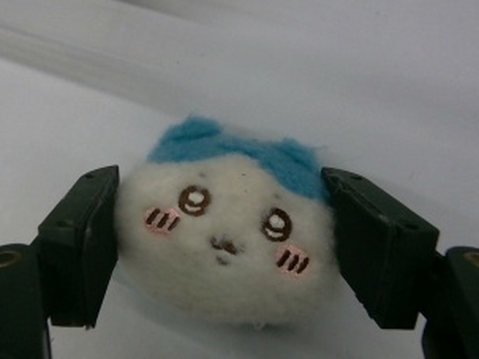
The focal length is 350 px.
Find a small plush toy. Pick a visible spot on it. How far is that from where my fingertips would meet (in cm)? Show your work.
Where the fingertips would meet: at (216, 188), depth ≈ 11.2 cm
Small plush toy: at (225, 228), depth ≈ 7.0 cm
Forward = object depth − fingertip depth = 7.0 − 11.2 = -4.2 cm
Right of the fingertips ≈ -0.1 cm
Down from the fingertips ≈ 0.6 cm
Total distance = √(forward² + right² + down²) = √((-4.2)² + (-0.1)² + 0.6²) = 4.2 cm
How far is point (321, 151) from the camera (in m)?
0.122
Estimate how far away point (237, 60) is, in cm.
13.3
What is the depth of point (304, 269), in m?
0.070
